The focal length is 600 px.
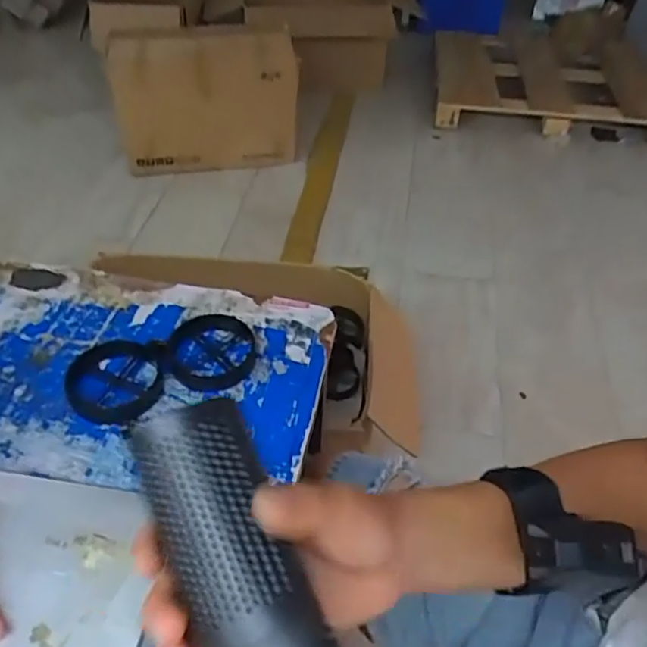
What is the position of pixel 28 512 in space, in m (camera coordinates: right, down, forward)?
(-0.196, 0.126, 0.400)

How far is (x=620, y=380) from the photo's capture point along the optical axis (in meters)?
1.775

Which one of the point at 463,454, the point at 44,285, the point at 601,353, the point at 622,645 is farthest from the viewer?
the point at 601,353

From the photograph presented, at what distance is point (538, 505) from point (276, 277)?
3.520 ft

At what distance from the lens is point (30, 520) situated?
1.300 feet

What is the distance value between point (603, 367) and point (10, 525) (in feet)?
5.676

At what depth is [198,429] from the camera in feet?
0.846

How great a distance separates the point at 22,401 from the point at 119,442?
0.129 meters

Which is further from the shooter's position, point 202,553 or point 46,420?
point 46,420

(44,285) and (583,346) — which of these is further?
(583,346)

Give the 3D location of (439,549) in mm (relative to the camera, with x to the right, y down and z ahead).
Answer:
(63, 122, 325)

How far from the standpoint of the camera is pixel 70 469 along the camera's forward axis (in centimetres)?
59.8

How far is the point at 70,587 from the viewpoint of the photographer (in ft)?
1.196

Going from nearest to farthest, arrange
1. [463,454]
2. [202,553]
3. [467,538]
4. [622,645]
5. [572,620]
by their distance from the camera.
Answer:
[202,553], [467,538], [622,645], [572,620], [463,454]

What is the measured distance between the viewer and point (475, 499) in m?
0.344

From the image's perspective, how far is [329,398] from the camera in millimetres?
1276

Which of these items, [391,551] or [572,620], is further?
[572,620]

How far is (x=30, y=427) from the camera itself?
2.076 ft

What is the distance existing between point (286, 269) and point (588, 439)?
0.962m

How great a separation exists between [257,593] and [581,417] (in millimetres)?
1639

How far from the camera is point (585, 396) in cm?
169.8

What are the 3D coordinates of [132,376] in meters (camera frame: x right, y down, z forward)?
(-0.220, 0.061, 0.691)

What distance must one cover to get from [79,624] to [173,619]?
0.492 feet
